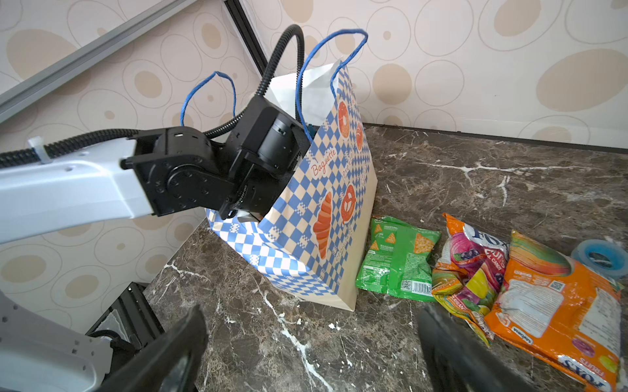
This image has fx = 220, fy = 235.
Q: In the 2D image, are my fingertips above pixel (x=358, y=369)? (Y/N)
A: Y.
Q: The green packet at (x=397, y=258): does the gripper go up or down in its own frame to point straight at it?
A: Down.
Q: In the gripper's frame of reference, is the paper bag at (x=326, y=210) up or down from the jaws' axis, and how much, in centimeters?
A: Down: 5.2 cm.
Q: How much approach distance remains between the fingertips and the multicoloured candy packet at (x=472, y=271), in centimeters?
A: 17.8 cm.
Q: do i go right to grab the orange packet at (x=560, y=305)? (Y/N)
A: Y.
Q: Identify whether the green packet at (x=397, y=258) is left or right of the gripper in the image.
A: Right.
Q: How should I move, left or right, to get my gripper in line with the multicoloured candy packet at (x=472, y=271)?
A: Right.
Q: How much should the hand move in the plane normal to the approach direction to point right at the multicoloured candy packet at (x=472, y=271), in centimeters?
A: Right: 23.8 cm / down: 15.6 cm.
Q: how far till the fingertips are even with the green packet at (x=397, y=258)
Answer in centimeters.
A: 21.6 cm.
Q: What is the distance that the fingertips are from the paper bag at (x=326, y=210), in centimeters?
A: 18.1 cm.
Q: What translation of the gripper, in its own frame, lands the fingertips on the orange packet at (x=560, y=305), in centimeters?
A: Right: 30.5 cm / down: 14.9 cm / forward: 11.7 cm.
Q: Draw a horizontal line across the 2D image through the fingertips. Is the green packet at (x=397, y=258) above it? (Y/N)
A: Y.
